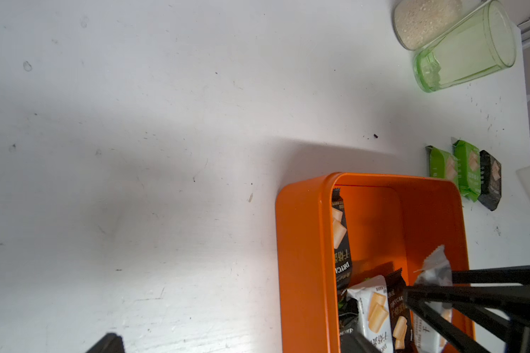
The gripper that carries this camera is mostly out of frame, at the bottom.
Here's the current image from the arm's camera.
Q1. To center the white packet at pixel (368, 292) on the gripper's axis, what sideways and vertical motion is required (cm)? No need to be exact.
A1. Right 12 centimeters, then down 7 centimeters

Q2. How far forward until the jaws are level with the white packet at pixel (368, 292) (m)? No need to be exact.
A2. 0.09 meters

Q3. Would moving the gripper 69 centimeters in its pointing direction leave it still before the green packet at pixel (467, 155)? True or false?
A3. False

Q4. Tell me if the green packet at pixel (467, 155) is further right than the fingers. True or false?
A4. True

